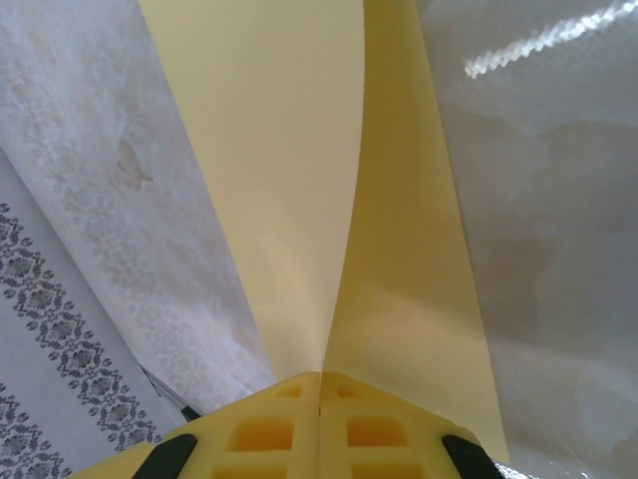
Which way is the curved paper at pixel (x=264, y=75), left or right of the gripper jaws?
left

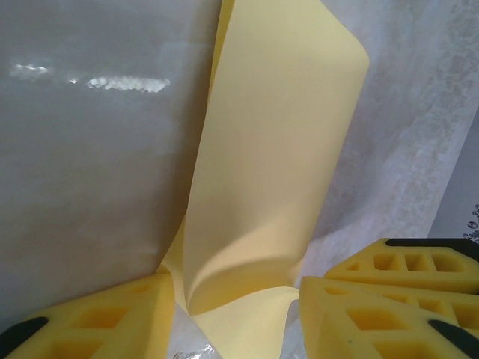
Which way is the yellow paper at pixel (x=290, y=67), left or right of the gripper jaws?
right

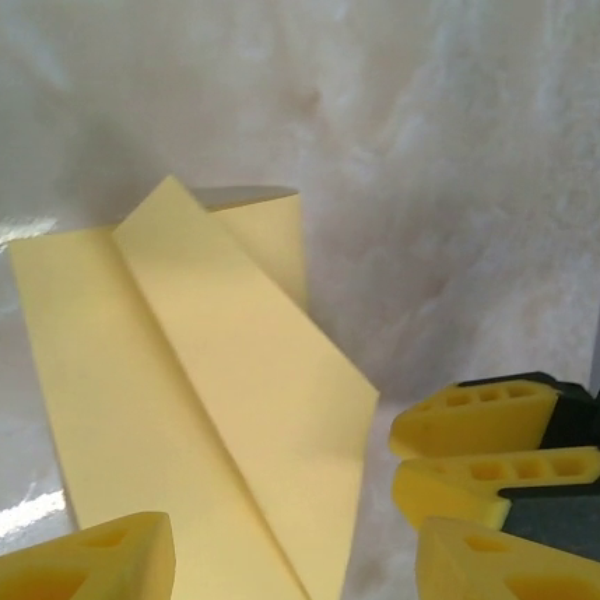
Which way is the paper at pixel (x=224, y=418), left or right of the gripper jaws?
left

